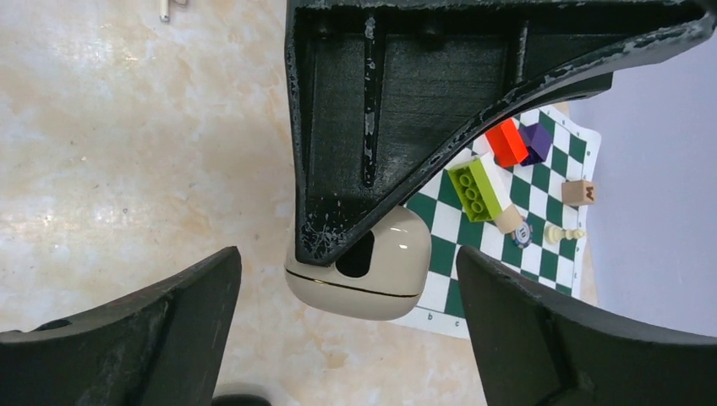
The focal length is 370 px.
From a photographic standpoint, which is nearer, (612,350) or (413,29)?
(612,350)

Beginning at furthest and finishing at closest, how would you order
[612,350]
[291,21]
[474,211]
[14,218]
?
[474,211], [14,218], [291,21], [612,350]

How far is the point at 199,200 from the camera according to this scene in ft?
0.89

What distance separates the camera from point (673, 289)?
47.8 cm

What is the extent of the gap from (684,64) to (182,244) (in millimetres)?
606

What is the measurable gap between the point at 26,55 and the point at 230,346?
0.763ft

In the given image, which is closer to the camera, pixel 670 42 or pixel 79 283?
pixel 670 42

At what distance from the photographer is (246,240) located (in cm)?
28.4

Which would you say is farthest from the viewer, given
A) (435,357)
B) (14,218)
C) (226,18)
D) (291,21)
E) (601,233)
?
(601,233)

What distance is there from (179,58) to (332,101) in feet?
0.72

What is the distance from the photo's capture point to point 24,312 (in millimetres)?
214

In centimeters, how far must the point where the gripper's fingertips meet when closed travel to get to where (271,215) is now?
16.2

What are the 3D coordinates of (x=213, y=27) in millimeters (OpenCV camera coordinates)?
(-115, -141, 288)

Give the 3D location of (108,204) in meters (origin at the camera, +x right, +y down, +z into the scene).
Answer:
(-0.166, -0.001, 0.241)

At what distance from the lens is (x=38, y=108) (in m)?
0.23

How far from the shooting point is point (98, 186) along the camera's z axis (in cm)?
23.9

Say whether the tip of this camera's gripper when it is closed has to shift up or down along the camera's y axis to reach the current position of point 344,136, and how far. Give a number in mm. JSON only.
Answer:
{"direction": "up", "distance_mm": 42}

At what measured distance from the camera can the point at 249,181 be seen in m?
0.29

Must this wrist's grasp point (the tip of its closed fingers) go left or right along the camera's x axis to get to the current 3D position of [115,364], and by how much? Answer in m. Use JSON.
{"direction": "left", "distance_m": 0.044}

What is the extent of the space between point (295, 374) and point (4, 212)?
0.22m

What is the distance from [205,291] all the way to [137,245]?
0.17 metres

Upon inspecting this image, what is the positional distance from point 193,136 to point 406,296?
0.714 ft

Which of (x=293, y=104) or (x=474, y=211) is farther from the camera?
(x=474, y=211)

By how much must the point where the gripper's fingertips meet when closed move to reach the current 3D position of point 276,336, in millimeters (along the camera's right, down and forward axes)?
(-60, 82, 138)

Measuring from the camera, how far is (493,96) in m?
0.10

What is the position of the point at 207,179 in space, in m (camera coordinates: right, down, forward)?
(-0.114, -0.019, 0.274)

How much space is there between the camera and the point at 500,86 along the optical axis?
0.324 ft
